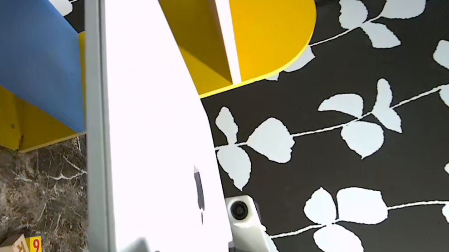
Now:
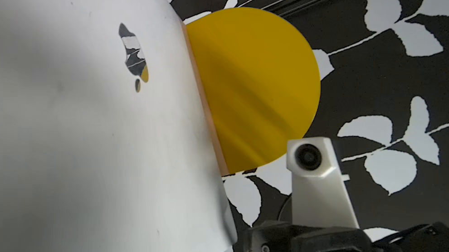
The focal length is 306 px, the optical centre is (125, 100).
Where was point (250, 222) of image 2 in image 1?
[242, 186]
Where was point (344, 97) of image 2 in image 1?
[323, 79]
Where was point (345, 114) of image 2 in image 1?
[325, 92]
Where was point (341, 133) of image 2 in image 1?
[321, 107]
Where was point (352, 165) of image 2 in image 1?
[330, 134]
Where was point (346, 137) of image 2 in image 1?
[325, 111]
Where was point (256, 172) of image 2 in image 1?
[247, 141]
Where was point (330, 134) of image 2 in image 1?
[312, 110]
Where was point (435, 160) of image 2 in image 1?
[398, 129]
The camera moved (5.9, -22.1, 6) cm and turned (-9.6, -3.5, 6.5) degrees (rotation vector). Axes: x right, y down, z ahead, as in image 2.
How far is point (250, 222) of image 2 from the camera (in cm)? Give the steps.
Match in image 1: (242, 186)
Lens distortion: small, but non-square pixels can throw off triangulation
Depth by eye ≈ 69.0 cm
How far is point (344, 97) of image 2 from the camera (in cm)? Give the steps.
Match in image 1: (323, 79)
Lens distortion: small
Corrected for the turn = (323, 79) rotated by (9.6, 3.5, -6.5) degrees = (351, -1)
Parallax in y = -1 − 97 = -98 px
Pixels from centre = -1 − 100 = -101 px
Depth = (focal length × move down − pixels from centre × move ahead) ÷ parallax = (306 × (-22.1) − (-101) × 6) ÷ (-98) = (-6762.6 − (-606)) ÷ (-98) = -6156.6 ÷ (-98) = 62.8 cm
